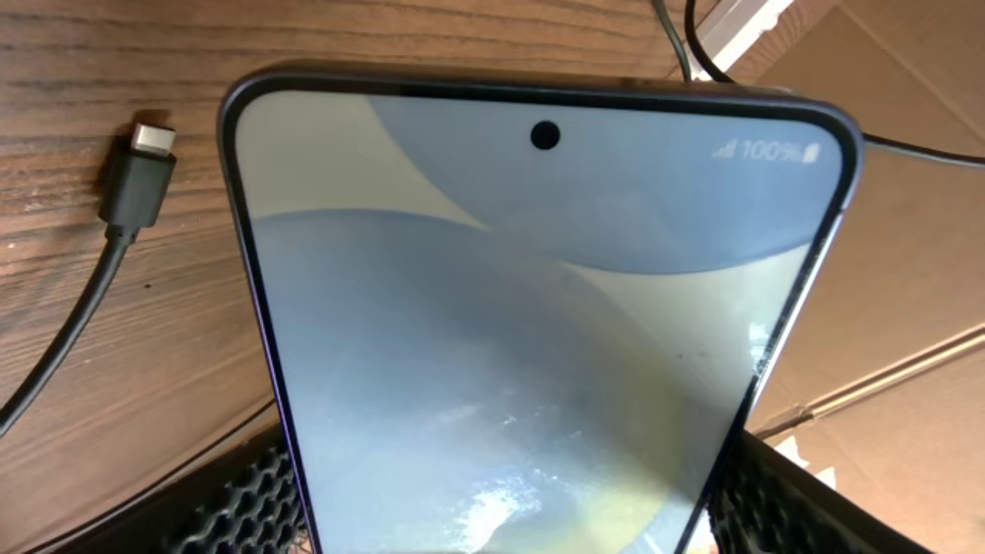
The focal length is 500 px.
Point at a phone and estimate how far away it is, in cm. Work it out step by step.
Position in the image: (534, 248)
Opposite edges: (255, 307), (789, 331)
Apparent span = sqrt((789 - 255)^2 + (331 - 307)^2) = 535 px
Physical span: about 7.7 cm
Depth = focal length * physical span / apparent span = 500 * 7.7 / 535 = 7.2 cm
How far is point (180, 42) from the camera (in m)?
0.107
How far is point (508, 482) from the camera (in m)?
0.090
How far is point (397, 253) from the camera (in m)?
0.067
